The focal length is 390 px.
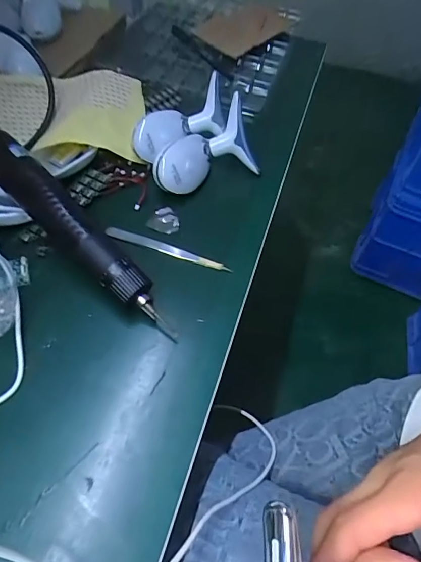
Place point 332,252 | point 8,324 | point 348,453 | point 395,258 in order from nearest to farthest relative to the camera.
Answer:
point 8,324 → point 348,453 → point 395,258 → point 332,252

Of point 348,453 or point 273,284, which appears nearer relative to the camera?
point 348,453

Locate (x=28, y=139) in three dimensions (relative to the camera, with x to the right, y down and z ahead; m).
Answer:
(-0.189, -0.146, 0.403)

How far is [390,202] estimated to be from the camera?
42.20 inches

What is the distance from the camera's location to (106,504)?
0.257 m

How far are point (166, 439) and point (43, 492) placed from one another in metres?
0.085

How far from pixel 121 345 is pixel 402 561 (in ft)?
0.754

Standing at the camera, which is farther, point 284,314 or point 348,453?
point 284,314

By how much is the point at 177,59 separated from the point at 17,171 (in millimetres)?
327

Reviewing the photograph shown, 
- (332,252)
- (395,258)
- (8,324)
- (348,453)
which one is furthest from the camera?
(332,252)

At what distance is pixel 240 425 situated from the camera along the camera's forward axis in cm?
46.3

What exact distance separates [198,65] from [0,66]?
0.252m

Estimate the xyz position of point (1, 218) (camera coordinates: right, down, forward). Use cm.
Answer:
(-18.5, -5.5, 34.4)

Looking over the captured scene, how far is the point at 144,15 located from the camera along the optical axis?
1.928 feet

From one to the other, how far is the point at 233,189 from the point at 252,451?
0.950 ft

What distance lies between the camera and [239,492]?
335mm

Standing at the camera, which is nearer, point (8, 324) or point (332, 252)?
point (8, 324)

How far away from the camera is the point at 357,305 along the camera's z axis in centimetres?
131.4

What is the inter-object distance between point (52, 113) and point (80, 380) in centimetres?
28.7

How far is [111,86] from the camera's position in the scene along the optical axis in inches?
17.33

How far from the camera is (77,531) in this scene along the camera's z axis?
0.811 ft

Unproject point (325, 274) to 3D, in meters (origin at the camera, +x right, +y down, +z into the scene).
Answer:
(0.400, -0.022, 1.359)

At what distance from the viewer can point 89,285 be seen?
0.342 m
